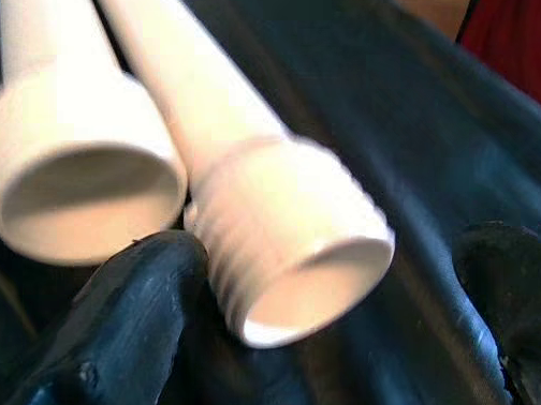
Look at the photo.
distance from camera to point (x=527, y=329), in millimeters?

71 millimeters

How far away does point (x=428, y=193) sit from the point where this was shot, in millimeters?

140 millimeters

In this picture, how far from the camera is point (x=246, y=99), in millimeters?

128 millimeters

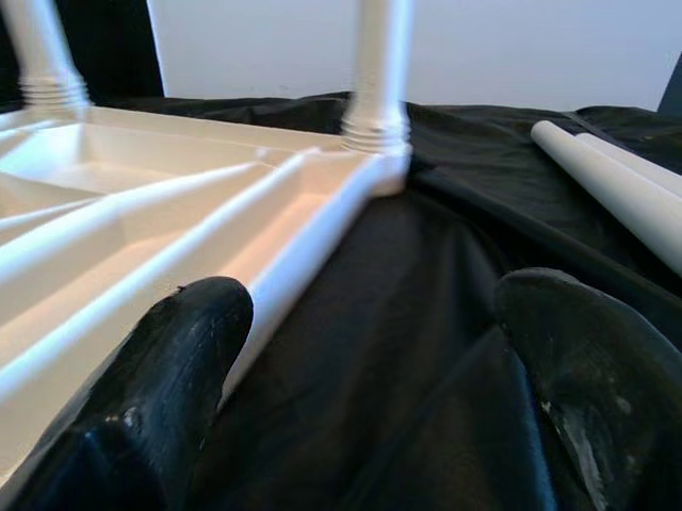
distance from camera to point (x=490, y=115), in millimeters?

523 millimeters

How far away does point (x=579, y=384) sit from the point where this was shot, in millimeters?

72 millimeters

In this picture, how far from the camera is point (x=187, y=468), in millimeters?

69 millimeters

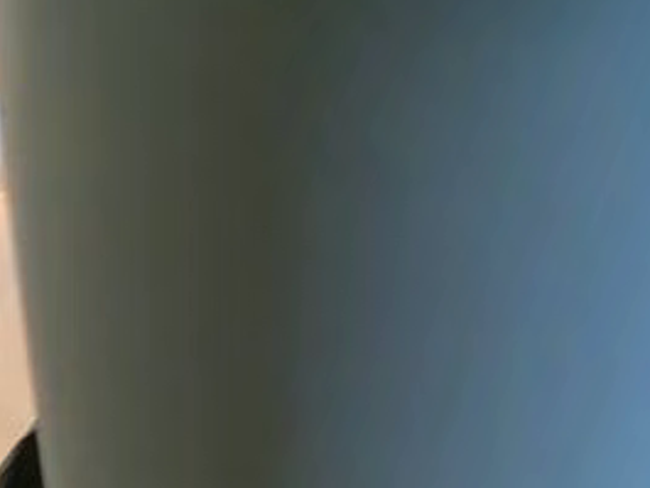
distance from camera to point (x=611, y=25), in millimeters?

45 millimeters

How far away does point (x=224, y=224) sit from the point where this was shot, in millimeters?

49 millimeters

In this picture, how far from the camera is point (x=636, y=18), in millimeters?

45 millimeters

